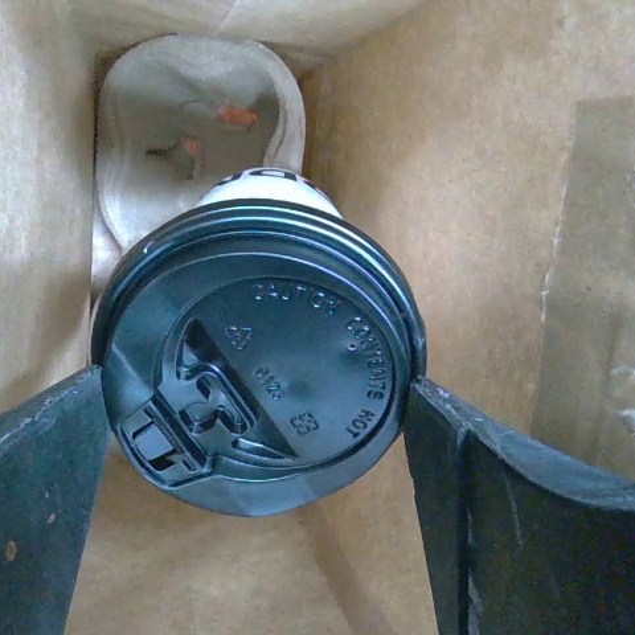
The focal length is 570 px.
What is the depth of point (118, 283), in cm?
13.5
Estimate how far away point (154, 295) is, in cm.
13.0
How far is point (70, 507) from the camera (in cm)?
11.8
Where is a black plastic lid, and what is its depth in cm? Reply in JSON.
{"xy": [258, 340], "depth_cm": 13.5}
